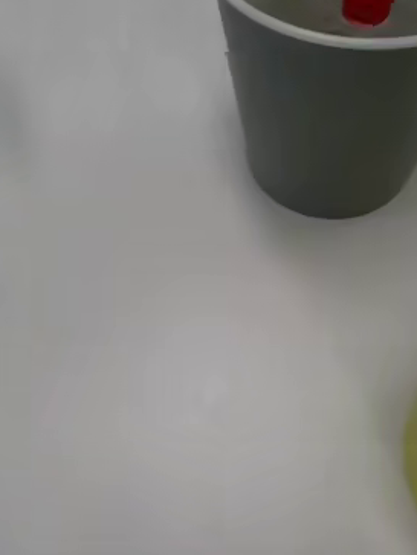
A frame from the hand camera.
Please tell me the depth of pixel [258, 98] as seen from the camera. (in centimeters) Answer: about 40.8 cm
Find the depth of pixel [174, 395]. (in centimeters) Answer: about 46.8 cm
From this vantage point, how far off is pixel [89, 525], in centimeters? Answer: about 43.3 cm
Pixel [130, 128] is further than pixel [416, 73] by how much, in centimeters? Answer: about 23.7 cm
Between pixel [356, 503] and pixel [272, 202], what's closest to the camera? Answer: pixel [356, 503]
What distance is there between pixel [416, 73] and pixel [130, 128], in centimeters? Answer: about 30.8 cm
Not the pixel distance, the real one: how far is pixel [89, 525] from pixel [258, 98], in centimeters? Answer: about 32.4 cm
